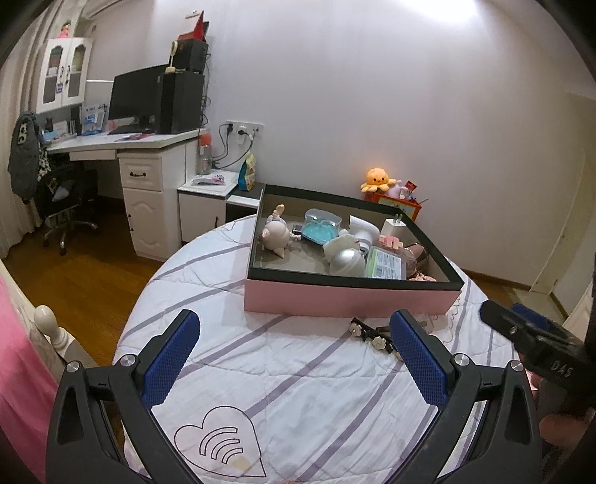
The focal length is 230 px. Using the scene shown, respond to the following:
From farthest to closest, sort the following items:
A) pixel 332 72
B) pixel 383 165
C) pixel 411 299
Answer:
pixel 383 165 > pixel 332 72 > pixel 411 299

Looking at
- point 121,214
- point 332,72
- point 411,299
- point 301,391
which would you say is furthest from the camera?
point 121,214

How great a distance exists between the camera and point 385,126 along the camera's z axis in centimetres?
120.9

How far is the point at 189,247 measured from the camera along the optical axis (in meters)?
0.304

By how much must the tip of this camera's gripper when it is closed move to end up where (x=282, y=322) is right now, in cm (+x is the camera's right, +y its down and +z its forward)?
(-1.0, 4.6, 9.8)

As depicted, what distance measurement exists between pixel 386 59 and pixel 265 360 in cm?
158.2

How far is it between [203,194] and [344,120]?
930mm

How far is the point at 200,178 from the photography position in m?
1.166

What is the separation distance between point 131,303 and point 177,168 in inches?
29.85

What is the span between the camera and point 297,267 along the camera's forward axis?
1.003 feet

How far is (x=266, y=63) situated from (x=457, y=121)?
1.308 meters

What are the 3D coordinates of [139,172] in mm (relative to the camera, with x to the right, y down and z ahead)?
(-773, -365, 931)

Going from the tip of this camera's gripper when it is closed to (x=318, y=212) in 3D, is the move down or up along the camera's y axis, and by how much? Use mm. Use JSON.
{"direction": "up", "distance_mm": 84}

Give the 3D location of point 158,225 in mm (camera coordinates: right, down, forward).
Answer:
(-736, -109, 1107)

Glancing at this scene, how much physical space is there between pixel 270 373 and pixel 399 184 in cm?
135.7

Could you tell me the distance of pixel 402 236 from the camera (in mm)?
410

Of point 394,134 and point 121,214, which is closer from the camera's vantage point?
point 394,134

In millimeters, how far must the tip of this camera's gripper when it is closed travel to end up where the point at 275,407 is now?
98

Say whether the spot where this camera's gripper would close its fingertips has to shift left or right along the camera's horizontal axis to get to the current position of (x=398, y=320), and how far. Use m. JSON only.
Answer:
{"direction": "right", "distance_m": 0.052}

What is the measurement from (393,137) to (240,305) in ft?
4.695

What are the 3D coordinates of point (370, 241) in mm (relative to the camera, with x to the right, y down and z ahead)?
(117, -5, 331)

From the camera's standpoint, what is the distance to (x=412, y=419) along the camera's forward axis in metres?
0.144

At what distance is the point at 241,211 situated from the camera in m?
1.202

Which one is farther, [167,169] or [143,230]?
[143,230]

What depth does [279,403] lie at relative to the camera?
0.154 metres

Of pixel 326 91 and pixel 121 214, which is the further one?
pixel 121 214

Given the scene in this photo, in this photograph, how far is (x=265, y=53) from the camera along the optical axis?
102.1cm
